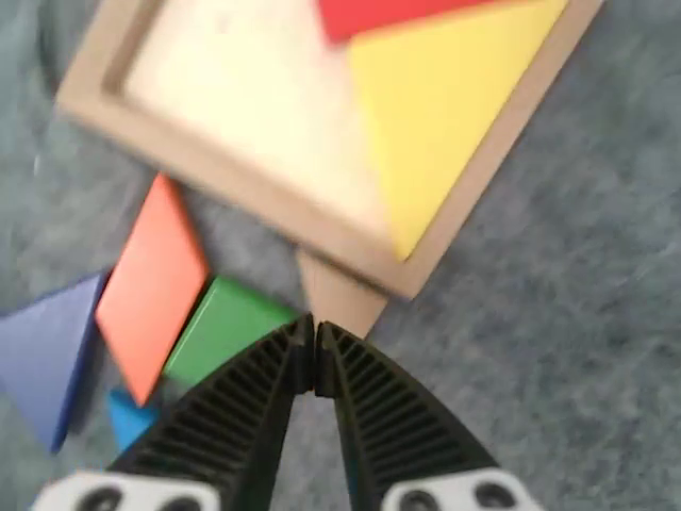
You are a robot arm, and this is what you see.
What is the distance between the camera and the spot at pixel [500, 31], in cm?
14.0 cm
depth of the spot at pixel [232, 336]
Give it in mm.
154 mm
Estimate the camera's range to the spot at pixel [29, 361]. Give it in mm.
154 mm
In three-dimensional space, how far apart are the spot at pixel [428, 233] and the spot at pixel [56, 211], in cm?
11.6 cm
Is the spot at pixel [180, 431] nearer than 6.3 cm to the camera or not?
no
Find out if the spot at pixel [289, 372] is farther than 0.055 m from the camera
yes
